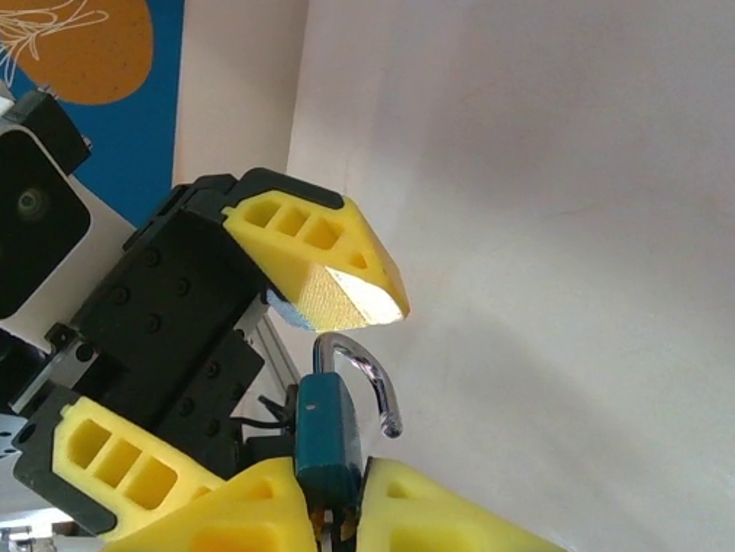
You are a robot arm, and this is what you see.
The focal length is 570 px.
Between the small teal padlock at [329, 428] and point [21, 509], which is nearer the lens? the small teal padlock at [329, 428]
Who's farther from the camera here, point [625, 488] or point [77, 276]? point [625, 488]
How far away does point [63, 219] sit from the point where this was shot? 6.3 inches
